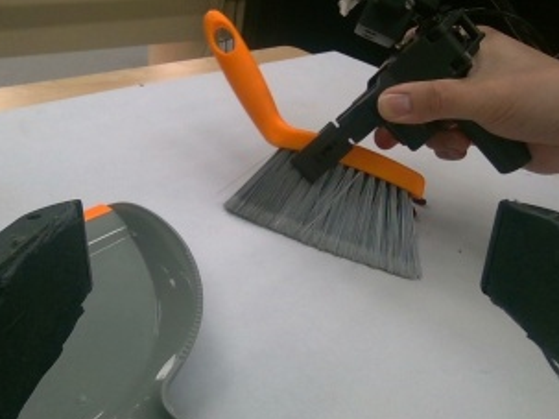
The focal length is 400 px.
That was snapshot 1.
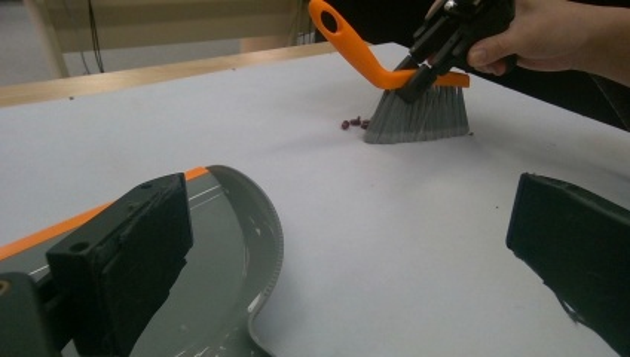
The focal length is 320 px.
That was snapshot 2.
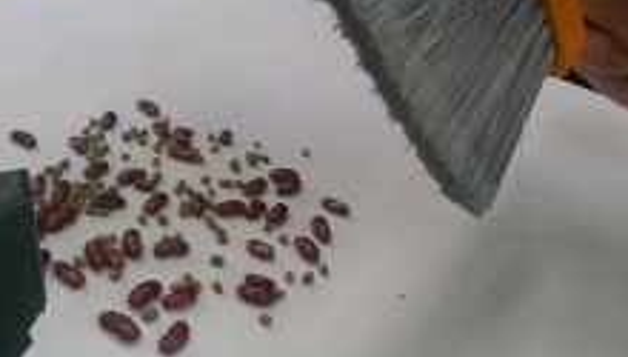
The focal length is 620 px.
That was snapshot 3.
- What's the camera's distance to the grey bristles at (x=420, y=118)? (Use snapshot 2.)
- Estimated at 365 mm.
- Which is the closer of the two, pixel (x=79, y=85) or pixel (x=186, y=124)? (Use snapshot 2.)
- Pixel (x=186, y=124), by the look of it.
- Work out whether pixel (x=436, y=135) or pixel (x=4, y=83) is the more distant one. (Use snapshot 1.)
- Pixel (x=4, y=83) is deeper.
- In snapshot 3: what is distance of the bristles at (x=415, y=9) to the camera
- I'd estimate 168 mm.
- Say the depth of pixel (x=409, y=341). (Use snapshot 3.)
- About 261 mm.
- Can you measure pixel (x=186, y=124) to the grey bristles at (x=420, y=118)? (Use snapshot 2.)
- It comes to 254 mm.
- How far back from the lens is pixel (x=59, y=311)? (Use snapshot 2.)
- Maybe 54 mm.
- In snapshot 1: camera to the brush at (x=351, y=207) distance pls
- 294 mm.
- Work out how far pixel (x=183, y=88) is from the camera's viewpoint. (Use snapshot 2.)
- I'd estimate 397 mm.
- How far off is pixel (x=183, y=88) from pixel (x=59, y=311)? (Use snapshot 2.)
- The distance is about 387 mm.
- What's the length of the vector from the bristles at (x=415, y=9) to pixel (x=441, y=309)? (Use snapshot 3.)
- It's about 157 mm.
